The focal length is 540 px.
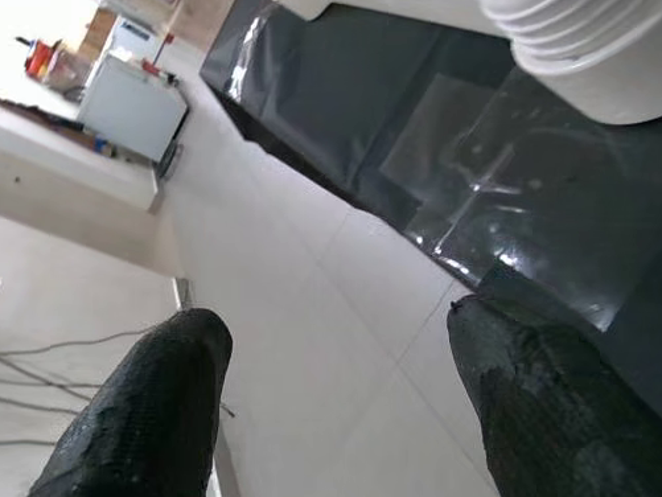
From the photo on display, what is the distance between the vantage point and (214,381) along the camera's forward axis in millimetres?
90

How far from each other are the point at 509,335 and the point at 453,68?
0.24 m

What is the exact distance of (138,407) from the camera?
0.07m

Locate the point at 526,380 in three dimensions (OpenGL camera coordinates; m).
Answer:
(0.026, -0.018, -0.073)

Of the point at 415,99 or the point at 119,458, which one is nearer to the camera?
the point at 119,458

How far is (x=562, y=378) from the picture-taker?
2.69 inches

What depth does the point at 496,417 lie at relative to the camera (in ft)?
0.27

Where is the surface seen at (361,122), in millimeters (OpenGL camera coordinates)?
(20, 83, -357)

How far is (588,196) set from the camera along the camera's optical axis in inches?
8.13

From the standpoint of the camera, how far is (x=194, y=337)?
0.09m

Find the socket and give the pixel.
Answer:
(601,21)

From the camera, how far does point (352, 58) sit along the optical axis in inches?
15.35

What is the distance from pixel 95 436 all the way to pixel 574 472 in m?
0.06

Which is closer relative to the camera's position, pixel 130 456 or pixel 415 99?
pixel 130 456

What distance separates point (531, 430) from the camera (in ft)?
0.23

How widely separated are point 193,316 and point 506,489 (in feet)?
0.19

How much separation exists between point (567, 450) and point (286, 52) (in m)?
0.47

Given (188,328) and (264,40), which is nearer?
(188,328)
